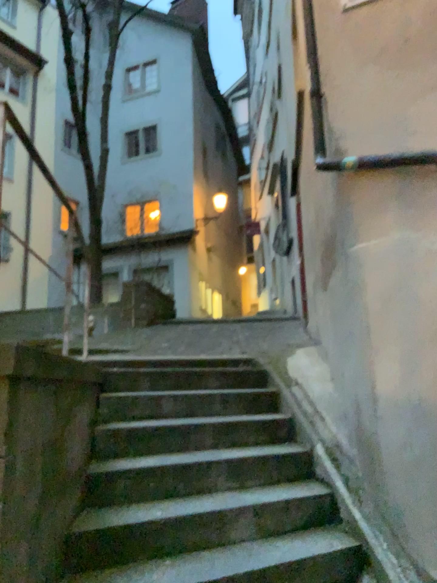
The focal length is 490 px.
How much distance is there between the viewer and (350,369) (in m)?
2.85

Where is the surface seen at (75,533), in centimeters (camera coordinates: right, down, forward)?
(-63, 109, 214)

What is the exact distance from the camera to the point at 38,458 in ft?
5.53

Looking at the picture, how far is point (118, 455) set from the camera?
275 cm

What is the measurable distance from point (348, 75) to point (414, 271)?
4.22 ft

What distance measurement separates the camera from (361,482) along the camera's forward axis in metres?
2.72

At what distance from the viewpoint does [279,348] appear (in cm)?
453

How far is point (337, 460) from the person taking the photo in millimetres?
3004

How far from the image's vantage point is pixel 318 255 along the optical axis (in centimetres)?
401

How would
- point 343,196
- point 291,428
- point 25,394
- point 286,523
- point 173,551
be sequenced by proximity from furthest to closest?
point 291,428 > point 343,196 > point 286,523 > point 173,551 > point 25,394

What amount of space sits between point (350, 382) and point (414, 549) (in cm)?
89

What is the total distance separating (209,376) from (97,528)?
6.43 feet

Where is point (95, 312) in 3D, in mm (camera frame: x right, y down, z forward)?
(-991, 217, 3953)

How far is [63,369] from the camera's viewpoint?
198 cm

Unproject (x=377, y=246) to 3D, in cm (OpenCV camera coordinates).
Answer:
(88, -22, 268)

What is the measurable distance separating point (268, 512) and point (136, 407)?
113cm

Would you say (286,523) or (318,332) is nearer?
(286,523)

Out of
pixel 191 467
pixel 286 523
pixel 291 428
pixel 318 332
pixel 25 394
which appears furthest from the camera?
pixel 318 332

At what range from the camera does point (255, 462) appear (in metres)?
2.95

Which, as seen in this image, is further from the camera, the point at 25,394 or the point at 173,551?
the point at 173,551

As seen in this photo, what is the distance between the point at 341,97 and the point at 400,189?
2.35 feet

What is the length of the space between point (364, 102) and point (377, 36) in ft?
1.31

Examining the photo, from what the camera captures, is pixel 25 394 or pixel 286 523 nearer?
pixel 25 394
